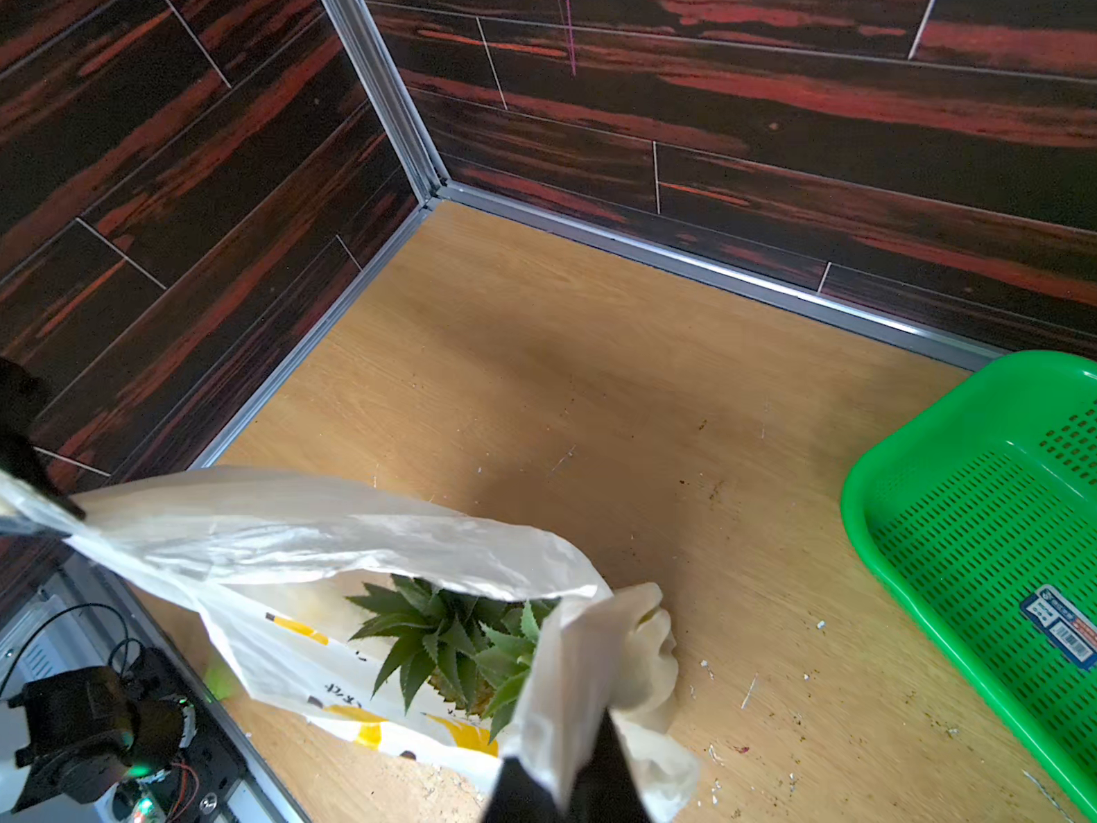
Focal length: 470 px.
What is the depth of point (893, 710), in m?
0.39
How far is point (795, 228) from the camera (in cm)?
53.9
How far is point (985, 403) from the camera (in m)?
0.41
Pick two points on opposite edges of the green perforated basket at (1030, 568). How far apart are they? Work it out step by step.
Real size ≈ 28.6 cm
Edges: (1024, 352), (1024, 745)
Apparent size = 745 - 352 = 393 px
